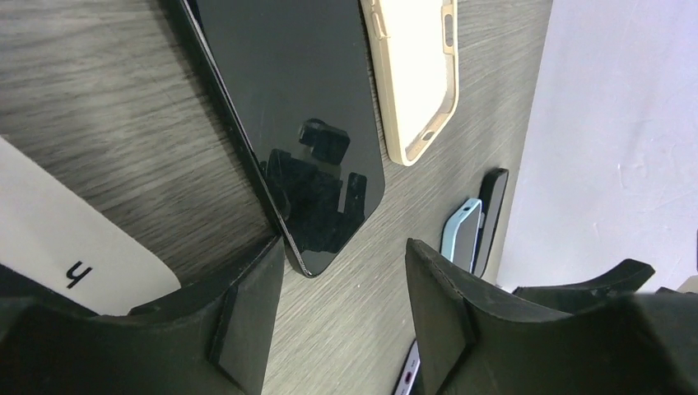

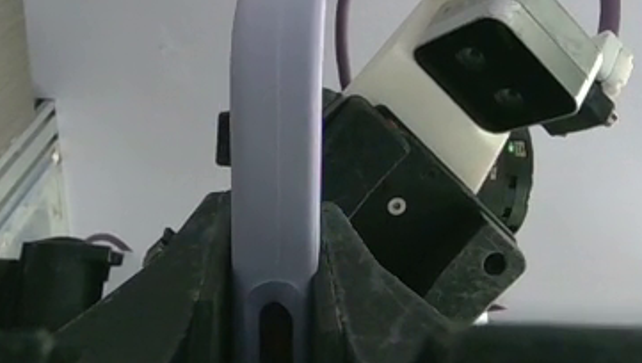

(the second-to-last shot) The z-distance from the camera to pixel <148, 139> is 9 centimeters.
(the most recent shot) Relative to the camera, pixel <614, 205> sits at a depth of 92 centimeters.
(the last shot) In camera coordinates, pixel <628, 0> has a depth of 81 centimeters.
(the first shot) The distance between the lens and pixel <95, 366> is 4 centimeters.
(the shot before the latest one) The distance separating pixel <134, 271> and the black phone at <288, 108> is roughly 7 centimeters.
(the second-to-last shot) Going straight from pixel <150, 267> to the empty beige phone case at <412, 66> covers 15 centimeters.
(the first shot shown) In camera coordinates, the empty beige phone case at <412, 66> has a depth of 18 centimeters.
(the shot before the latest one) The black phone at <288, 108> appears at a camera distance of 12 centimeters.
